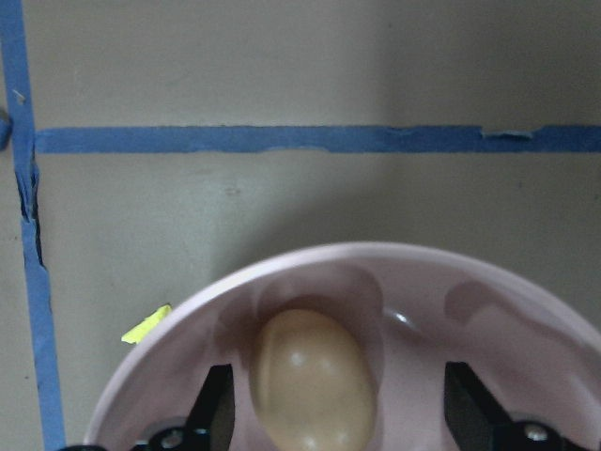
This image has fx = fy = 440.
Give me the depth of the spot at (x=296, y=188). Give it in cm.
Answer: 16.9 centimetres.
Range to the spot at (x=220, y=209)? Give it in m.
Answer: 0.171 metres.
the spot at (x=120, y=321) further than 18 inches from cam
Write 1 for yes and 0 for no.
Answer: 0
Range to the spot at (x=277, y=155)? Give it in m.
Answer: 0.167 metres.
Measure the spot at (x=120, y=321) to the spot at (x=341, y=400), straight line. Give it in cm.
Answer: 9.7 centimetres.
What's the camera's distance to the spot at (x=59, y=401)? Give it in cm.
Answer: 18.8 centimetres.
